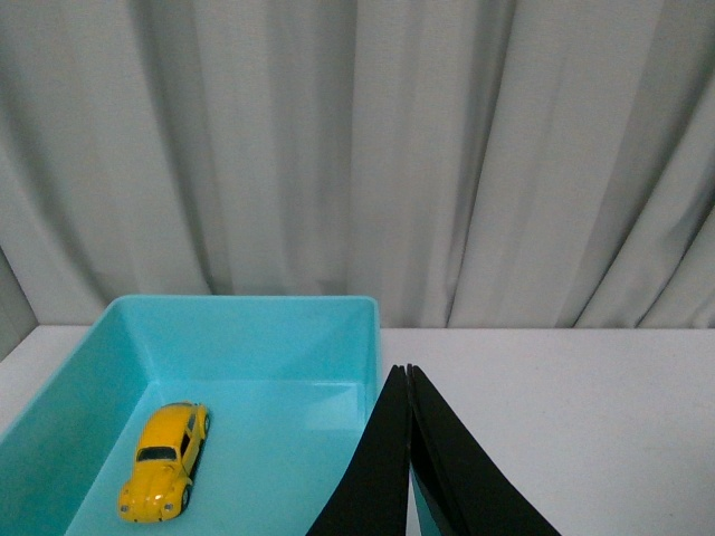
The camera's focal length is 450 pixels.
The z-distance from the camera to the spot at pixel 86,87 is 36.8 cm.
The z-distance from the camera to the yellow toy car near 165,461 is 34.0 cm.
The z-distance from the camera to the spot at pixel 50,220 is 44.5 cm.
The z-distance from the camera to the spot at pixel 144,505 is 31.9 cm.
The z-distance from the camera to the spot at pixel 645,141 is 41.4 cm.
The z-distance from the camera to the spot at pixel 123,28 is 34.3 cm.
